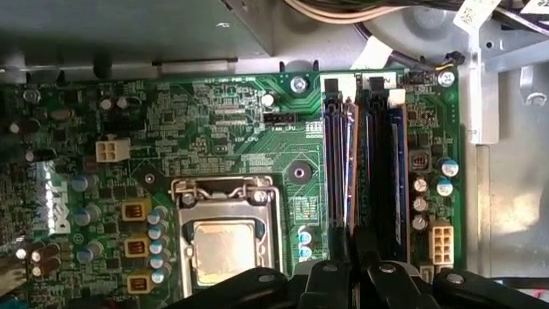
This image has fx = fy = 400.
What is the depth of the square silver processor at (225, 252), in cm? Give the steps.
Physical size ≈ 3.1 cm
Edge pixels: (194, 254), (256, 251)
Size in pixels = sqrt((256 - 194)^2 + (254 - 251)^2) = 62 px
Depth = focal length * physical size / size in pixels = 400 * 3.1 / 62 = 20.0 cm
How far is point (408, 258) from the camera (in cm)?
18.5
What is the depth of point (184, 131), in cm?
19.6
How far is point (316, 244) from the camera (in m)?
0.198
